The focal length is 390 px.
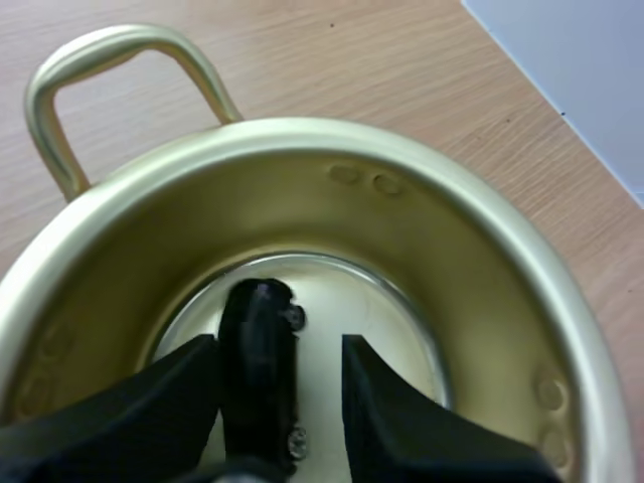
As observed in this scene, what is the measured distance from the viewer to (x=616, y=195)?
8.47 inches

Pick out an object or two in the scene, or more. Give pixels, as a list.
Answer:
- small black car (259,363)

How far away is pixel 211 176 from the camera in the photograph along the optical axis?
0.383 feet

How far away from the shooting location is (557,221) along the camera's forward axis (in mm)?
205

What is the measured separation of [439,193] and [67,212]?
104 millimetres

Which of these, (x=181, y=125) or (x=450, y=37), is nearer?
(x=181, y=125)

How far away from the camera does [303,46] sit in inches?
8.93

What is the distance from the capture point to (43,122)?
10.0 centimetres

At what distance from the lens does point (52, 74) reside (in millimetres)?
96

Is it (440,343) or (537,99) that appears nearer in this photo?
(440,343)

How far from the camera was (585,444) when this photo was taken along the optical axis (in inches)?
3.76

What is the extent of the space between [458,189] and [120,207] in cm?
9.6

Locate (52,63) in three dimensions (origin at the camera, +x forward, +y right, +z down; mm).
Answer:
(96, -68, -45)

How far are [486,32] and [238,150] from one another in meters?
0.215

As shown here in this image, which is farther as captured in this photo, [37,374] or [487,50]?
[487,50]

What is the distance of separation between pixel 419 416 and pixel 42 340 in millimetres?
95

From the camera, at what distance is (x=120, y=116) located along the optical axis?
19.6 cm

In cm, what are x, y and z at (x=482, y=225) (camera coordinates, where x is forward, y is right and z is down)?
(11.5, 4.7, -0.6)
